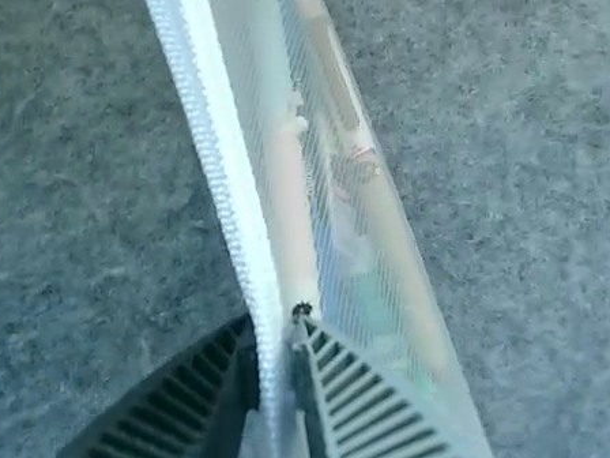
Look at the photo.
Q1. Does the camera see the surface at (603, 8) from a shorter distance than the surface at (72, 307)?
Options: Yes | No
A1. No

Q2. Does the camera see the surface at (104, 435) from a shorter distance than the surface at (140, 282)?
Options: Yes | No
A2. Yes

Q3. Does the camera see the surface at (143, 14) from a shorter distance than the surface at (100, 387)?
Options: No | Yes
A3. No

Q4. Estimate the distance from the camera to the surface at (132, 340).
Options: 0.42 m | 0.30 m | 0.21 m
A4. 0.21 m

Q5. The surface at (132, 340) to the surface at (603, 8), how far?
Options: 0.03 m | 0.06 m | 0.12 m | 0.22 m
A5. 0.22 m

Q6. How far is it from the surface at (143, 14) over to the surface at (100, 387)?
Options: 0.03 m | 0.05 m | 0.14 m | 0.09 m
A6. 0.14 m

